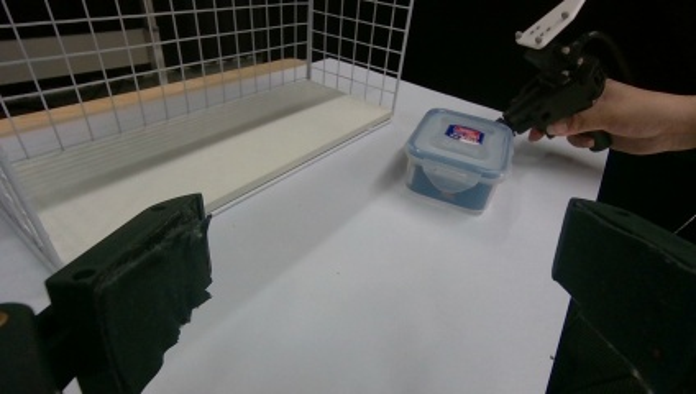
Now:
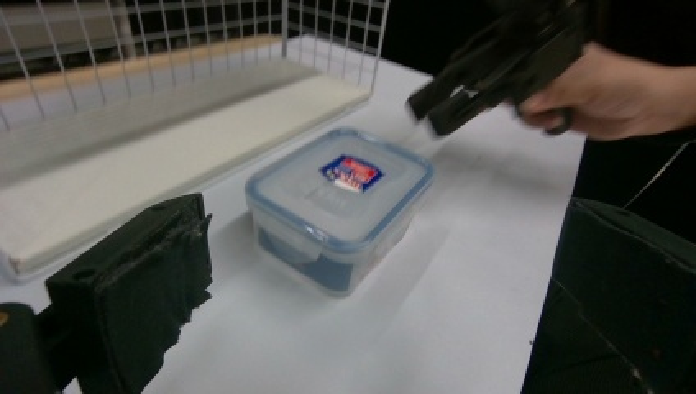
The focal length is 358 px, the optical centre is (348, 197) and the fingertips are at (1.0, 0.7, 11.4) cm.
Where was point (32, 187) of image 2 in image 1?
[82, 202]
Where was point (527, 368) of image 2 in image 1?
[549, 383]
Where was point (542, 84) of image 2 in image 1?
[557, 118]
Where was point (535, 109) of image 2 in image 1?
[565, 134]
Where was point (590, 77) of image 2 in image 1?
[608, 109]
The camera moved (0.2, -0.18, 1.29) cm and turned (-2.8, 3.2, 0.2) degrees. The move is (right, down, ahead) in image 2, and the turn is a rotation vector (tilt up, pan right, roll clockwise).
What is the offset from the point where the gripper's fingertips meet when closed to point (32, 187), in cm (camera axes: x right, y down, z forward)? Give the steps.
In image 1: (82, 202)
Lens distortion: small, but the parallax is too slight for a reliable depth
Depth ≈ 24.4 cm
Right of the camera ≈ -21.8 cm
Down from the camera ≈ -0.7 cm
Offset = (right, down, depth) - fingertips = (-21.8, -0.7, 24.4) - (1.0, 0.7, 11.4) = (-22.8, -1.4, 13.0) cm
Between the fingers? no
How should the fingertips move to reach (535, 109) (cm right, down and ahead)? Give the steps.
In image 1: (565, 134)
Lens distortion: small
Without the rotation = (565, 134) rotated by (2.8, -3.2, -0.2) degrees = (540, 117)
Shift in y = 117 - 109 = 8 px, too small to triangulate
Depth ≈ 28.8 cm
Right of the camera ≈ 15.3 cm
Down from the camera ≈ -7.2 cm
Offset = (right, down, depth) - fingertips = (15.3, -7.2, 28.8) - (1.0, 0.7, 11.4) = (14.3, -7.9, 17.4) cm
Between the fingers? no
